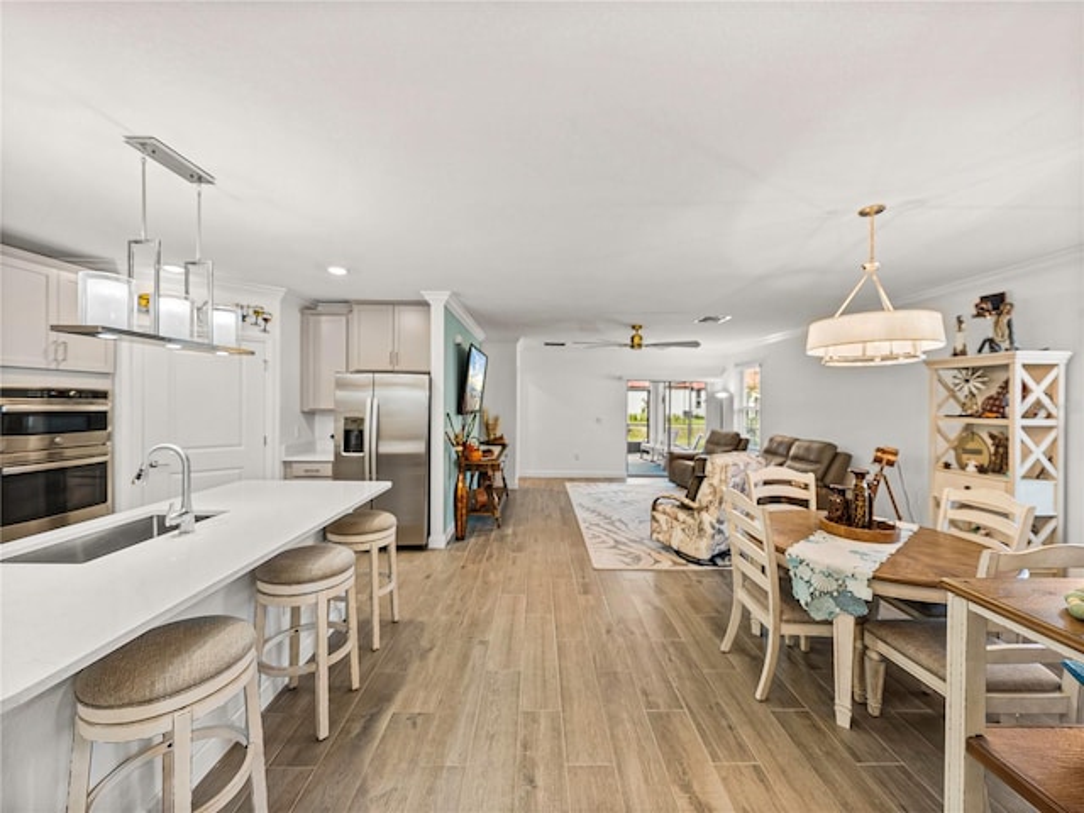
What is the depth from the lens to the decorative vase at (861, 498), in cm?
248.2
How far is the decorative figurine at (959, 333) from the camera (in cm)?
378.9
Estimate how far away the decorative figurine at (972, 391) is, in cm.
355.9
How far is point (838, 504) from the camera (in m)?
2.559
